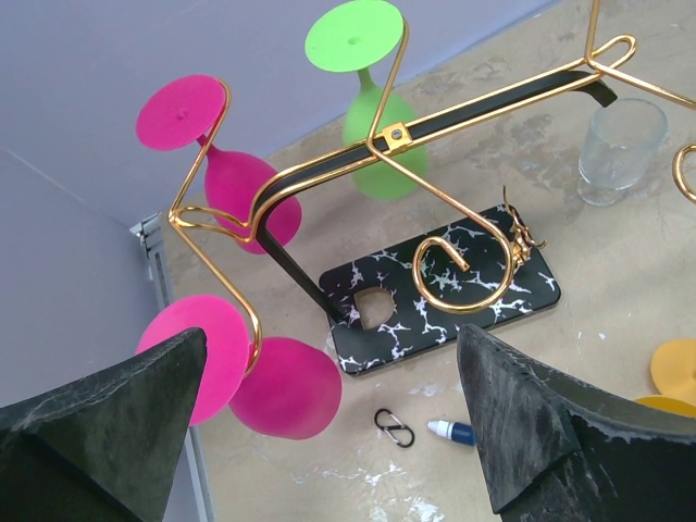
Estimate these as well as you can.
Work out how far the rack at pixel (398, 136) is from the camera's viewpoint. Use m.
Roughly 0.275 m.
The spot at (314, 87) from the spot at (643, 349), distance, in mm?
About 554 mm, straight-line.
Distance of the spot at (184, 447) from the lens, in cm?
Close to 54.0 cm.
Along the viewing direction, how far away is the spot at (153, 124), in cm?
32.3 cm, roughly.
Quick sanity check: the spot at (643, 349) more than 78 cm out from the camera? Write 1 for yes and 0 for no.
0
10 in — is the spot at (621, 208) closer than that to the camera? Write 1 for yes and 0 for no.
0
